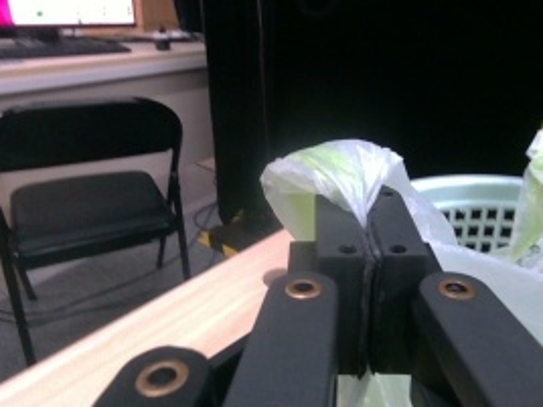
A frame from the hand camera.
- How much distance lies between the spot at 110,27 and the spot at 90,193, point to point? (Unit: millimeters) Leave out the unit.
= 846
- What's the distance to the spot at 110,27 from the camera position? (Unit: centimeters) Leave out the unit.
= 183.3
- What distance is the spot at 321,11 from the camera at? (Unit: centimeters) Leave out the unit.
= 152.5
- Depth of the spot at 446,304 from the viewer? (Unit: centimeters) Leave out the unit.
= 6.6
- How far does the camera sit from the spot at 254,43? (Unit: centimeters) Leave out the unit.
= 156.2
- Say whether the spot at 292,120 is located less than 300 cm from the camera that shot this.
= Yes.
